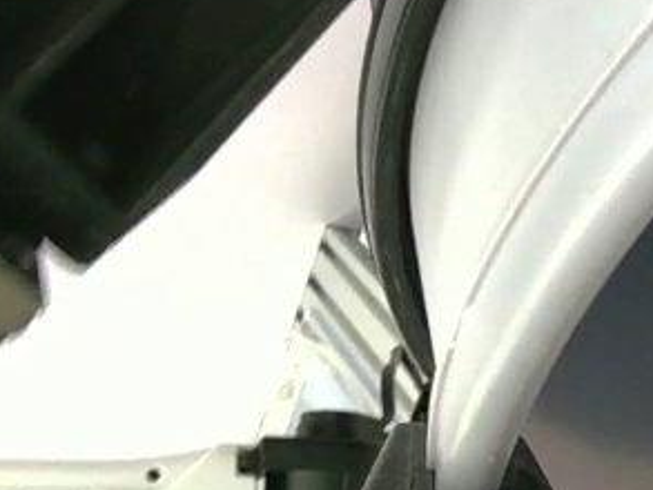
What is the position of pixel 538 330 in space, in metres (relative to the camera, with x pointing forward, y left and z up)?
(0.096, -0.022, -0.009)

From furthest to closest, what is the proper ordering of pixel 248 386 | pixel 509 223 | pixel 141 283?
pixel 248 386, pixel 141 283, pixel 509 223

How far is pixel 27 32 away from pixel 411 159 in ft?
0.192

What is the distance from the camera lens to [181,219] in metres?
0.714

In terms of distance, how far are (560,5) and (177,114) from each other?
0.062 m

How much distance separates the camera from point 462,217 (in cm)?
12.2

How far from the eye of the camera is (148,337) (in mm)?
743

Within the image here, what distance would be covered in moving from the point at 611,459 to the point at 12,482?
299 mm

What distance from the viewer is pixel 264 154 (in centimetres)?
71.5

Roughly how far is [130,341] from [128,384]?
0.121ft

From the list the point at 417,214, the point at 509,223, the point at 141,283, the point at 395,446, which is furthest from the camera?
the point at 141,283

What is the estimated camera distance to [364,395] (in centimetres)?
65.7

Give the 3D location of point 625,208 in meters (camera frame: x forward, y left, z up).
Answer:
(0.087, -0.028, 0.003)

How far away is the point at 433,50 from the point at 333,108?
56.9 centimetres

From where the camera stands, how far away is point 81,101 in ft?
0.468

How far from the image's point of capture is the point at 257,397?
0.802 metres

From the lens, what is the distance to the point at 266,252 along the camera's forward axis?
750mm

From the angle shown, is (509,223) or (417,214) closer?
(509,223)

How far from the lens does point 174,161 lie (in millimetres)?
145

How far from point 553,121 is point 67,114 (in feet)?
0.237

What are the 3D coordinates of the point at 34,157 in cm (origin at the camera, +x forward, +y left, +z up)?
(13.4, 3.7, 1.1)

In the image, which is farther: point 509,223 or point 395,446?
point 395,446

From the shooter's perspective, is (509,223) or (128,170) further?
(128,170)
